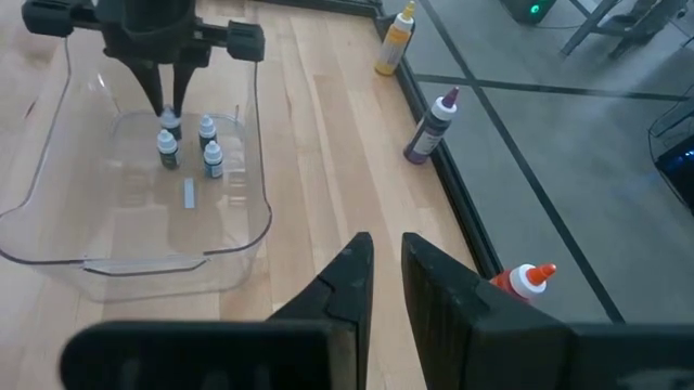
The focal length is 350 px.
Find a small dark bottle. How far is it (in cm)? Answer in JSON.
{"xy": [167, 145], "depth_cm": 36.3}
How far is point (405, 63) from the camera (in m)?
0.59
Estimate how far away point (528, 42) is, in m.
2.79
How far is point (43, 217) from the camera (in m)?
0.33
